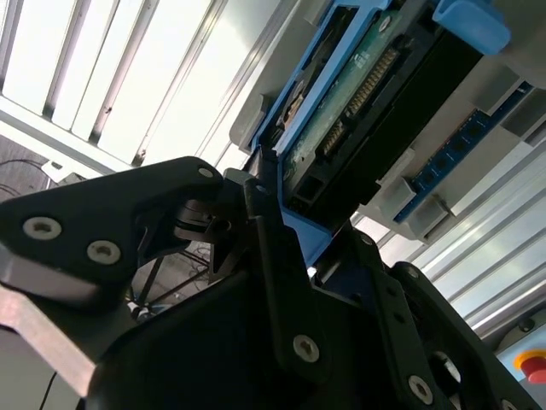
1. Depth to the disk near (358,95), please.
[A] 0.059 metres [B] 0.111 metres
B
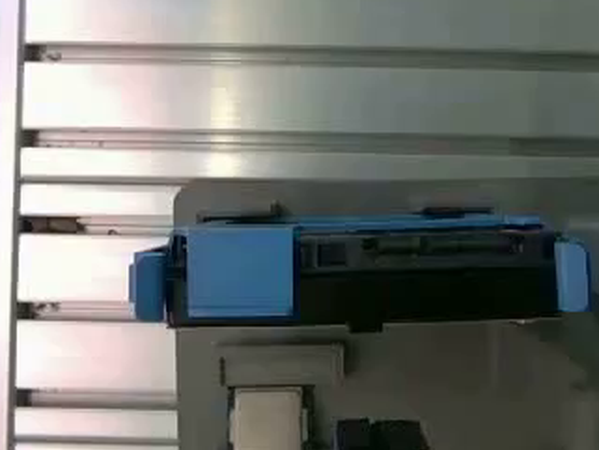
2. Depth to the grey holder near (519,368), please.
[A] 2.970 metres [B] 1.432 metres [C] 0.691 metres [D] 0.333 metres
D
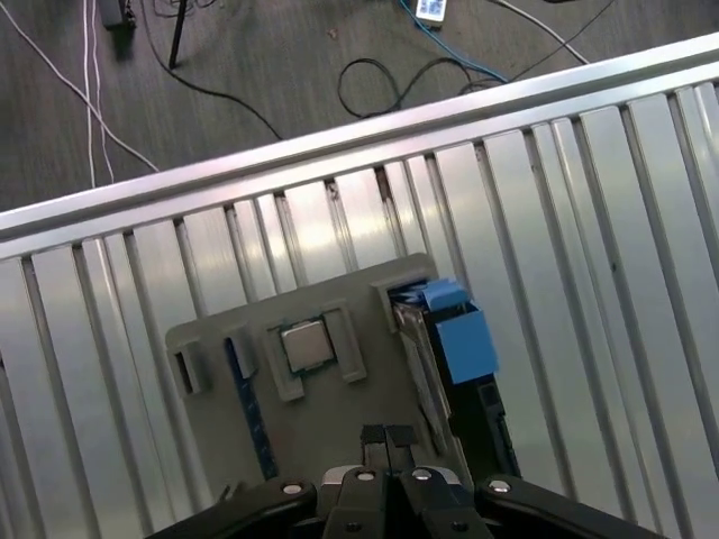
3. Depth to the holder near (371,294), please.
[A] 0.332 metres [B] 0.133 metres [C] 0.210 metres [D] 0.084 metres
A
